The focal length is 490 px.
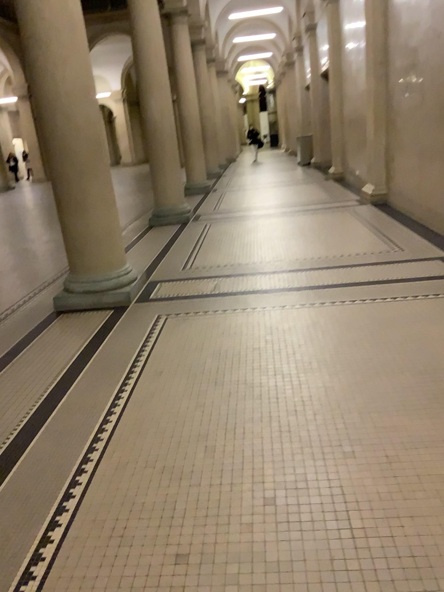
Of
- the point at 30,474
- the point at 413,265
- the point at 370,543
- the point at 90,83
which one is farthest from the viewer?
the point at 413,265

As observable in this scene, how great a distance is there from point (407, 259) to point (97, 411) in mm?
3451

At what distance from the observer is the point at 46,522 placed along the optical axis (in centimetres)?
193

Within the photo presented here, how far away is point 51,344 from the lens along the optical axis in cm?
372

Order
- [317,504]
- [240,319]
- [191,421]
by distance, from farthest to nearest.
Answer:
[240,319] → [191,421] → [317,504]

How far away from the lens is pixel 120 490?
81.5 inches

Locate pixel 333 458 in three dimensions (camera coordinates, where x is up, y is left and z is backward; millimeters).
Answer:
(-726, -483, -2121)

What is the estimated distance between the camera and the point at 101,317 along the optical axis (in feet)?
13.8

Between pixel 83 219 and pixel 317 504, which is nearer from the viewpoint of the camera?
pixel 317 504

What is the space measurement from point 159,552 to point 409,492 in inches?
37.9

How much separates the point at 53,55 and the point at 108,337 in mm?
2339

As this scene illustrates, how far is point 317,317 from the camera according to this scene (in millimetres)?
3715

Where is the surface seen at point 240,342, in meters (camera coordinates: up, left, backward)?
(-0.37, -0.14, -3.40)

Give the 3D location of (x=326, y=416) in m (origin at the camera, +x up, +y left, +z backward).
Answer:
(-0.63, -0.52, -2.43)

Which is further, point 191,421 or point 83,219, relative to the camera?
point 83,219

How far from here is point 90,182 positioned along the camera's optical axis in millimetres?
4320

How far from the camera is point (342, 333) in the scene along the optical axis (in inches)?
133

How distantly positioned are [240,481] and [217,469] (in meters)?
0.13

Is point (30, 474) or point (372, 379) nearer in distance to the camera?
point (30, 474)

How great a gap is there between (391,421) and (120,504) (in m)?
1.29

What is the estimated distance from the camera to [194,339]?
3508 mm

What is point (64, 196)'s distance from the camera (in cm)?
442

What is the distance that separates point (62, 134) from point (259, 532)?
3.60 meters
